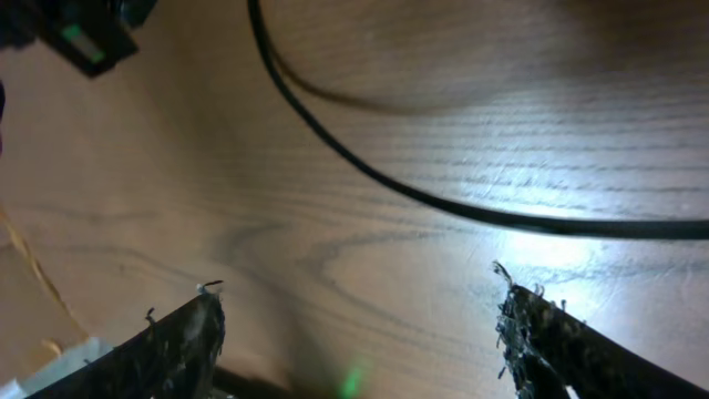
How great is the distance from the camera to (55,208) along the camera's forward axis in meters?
0.429

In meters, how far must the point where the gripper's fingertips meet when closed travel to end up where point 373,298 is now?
0.137

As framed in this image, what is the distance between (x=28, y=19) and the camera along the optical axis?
120 millimetres

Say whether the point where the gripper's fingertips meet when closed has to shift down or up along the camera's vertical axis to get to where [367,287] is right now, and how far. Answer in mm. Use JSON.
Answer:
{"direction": "down", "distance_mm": 21}

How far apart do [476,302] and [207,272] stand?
231mm

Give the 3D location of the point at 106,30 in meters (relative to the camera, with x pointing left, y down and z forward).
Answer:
(0.098, -0.067, 0.143)

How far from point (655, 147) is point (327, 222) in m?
0.156

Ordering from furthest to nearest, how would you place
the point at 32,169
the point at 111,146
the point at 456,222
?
the point at 32,169, the point at 111,146, the point at 456,222

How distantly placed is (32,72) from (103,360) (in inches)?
14.51

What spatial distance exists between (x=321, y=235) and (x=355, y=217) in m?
0.031

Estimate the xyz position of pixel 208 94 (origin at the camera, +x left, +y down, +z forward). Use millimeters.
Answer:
(87, -63, 220)

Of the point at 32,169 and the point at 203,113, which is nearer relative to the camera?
the point at 203,113

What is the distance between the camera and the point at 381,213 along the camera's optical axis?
0.195 m

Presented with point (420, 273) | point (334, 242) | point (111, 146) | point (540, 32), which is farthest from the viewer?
point (111, 146)

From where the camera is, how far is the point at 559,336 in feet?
0.249

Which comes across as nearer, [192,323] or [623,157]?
[192,323]

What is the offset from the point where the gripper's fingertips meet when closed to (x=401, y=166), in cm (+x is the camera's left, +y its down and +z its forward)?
(-2.5, -5.0, 8.2)

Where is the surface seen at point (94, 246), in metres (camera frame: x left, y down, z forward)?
(0.305, 0.058, 0.424)

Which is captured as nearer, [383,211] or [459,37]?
[459,37]

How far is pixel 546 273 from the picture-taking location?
0.537 ft

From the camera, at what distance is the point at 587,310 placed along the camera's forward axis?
162 mm

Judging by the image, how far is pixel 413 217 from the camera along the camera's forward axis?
7.33 inches

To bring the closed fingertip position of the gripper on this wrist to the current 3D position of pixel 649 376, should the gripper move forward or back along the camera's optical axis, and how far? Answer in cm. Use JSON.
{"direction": "back", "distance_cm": 3.7}

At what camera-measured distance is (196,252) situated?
1.020 feet

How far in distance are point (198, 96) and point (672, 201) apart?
241 mm

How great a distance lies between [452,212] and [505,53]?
0.241 feet

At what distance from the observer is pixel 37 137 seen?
1.205 ft
